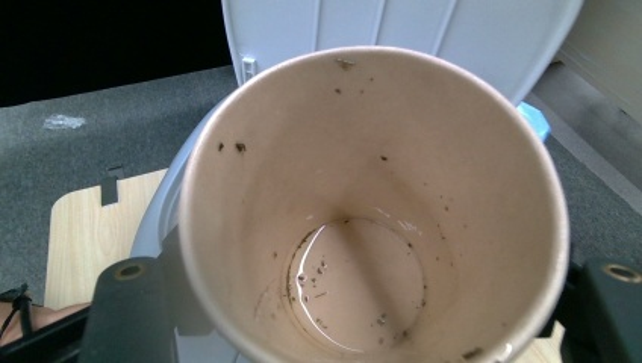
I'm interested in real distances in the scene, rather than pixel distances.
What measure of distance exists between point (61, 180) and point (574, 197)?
6.502 feet

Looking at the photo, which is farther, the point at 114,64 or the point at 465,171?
the point at 114,64

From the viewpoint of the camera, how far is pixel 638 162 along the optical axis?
140.2 cm

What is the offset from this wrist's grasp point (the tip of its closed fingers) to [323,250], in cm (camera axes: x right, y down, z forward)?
(-0.7, 3.0, 6.0)

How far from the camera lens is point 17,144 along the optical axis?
1.306m

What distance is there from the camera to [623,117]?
1557 mm

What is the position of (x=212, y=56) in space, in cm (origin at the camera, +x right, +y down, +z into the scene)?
(-43.6, -50.4, 132.8)

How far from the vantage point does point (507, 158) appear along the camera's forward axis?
8.3 centimetres

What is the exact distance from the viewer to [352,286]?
0.165 metres

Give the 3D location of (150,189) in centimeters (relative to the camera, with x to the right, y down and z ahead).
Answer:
(-23.8, 1.3, 46.1)

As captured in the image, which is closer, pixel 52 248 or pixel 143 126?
pixel 52 248

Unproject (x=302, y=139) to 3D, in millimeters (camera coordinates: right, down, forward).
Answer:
(-7, -15, 120)

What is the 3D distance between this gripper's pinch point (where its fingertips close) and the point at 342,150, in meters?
0.032

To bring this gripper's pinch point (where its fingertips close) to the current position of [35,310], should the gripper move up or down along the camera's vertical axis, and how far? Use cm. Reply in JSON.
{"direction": "down", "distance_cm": 10.4}

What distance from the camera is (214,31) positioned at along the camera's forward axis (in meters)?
1.250

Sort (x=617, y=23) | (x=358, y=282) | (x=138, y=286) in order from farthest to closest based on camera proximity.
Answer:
1. (x=617, y=23)
2. (x=358, y=282)
3. (x=138, y=286)

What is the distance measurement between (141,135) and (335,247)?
55.84 inches

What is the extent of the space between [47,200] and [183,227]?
147.7 centimetres

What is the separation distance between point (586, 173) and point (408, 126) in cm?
164.7

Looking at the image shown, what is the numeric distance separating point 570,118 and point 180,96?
1.814 meters

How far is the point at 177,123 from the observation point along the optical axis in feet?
4.600

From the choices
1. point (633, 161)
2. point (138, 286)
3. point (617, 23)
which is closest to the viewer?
point (138, 286)

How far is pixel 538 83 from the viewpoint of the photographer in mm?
1669

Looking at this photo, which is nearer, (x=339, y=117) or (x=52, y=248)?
(x=339, y=117)

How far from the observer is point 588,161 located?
1.397 m

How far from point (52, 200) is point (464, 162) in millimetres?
1492

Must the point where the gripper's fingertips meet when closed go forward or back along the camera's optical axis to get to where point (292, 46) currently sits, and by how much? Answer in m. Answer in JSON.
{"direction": "forward", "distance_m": 0.081}
